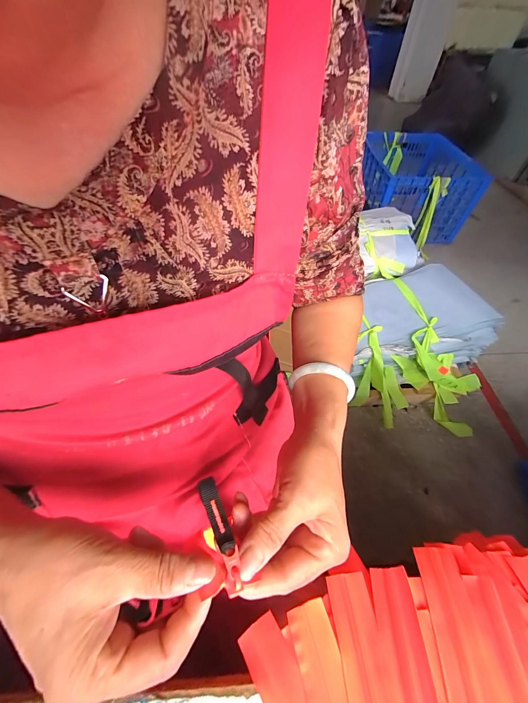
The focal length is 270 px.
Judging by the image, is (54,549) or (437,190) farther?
(437,190)

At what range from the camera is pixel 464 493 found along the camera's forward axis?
0.995 meters

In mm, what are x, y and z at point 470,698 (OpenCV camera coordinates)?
(142, 239, 187)

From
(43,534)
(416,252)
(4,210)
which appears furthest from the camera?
(416,252)

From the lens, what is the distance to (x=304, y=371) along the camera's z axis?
0.282 m

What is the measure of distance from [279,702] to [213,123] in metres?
0.389

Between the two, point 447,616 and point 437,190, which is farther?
point 437,190

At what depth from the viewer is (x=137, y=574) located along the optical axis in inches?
6.06

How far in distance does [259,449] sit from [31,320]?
0.257m

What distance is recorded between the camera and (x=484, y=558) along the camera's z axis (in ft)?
0.834

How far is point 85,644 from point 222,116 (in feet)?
0.927

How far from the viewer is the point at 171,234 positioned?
167 millimetres

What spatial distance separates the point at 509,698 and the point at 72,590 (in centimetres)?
29.5

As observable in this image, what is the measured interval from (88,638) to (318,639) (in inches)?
6.82

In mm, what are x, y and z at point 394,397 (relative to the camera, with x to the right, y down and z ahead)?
(529, 184, 1097)

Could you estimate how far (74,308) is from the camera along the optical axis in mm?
161

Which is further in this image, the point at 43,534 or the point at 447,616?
the point at 447,616

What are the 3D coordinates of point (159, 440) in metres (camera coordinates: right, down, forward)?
(-0.094, 0.080, 0.244)

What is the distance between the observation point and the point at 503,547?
0.266m

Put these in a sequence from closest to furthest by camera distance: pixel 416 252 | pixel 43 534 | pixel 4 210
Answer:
pixel 4 210 < pixel 43 534 < pixel 416 252

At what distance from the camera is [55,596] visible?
139 millimetres

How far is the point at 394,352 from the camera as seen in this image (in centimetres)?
104.2

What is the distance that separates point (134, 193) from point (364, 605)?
0.348 meters
